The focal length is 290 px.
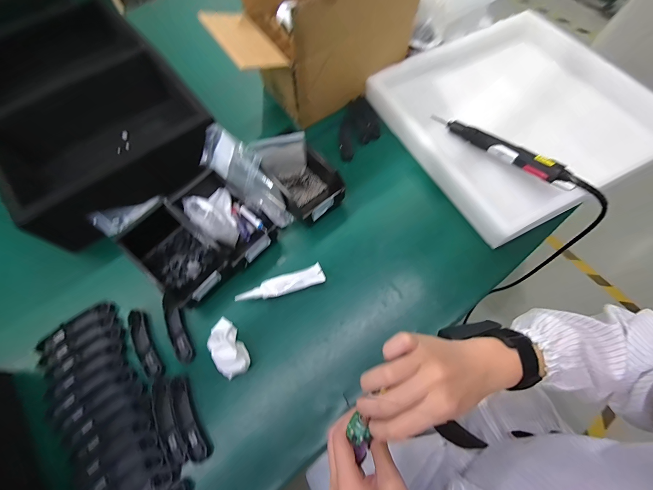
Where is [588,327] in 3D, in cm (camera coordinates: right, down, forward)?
(29.2, 9.2, 31.9)

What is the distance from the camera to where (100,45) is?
0.839 metres

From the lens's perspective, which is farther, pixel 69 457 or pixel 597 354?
pixel 69 457

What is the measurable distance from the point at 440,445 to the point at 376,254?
30.2cm

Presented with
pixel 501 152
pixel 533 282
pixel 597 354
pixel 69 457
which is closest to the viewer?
pixel 597 354

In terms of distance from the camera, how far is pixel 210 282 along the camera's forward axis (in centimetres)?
48.2

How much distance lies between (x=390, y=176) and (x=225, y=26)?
16.39 inches

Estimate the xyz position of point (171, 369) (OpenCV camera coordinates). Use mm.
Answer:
(-251, 202, 464)

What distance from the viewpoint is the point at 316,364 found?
0.459m

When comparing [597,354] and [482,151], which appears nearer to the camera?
[597,354]

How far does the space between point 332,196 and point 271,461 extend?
0.431m

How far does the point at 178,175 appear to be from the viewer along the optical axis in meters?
0.642

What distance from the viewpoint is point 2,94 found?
27.36 inches

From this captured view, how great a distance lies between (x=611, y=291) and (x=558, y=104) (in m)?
1.082

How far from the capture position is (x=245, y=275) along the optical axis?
1.854 ft

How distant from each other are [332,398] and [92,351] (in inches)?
16.00

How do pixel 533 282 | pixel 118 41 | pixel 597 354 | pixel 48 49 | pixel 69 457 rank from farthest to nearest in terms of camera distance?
pixel 533 282
pixel 118 41
pixel 48 49
pixel 69 457
pixel 597 354

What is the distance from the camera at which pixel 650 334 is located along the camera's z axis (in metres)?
0.294

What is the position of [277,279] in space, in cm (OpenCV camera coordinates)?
(-8.7, 6.1, 50.5)

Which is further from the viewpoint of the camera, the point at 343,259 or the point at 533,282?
the point at 533,282

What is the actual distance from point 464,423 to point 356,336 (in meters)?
0.192

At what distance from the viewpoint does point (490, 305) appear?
1.196 meters

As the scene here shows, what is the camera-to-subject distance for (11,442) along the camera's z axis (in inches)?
21.97
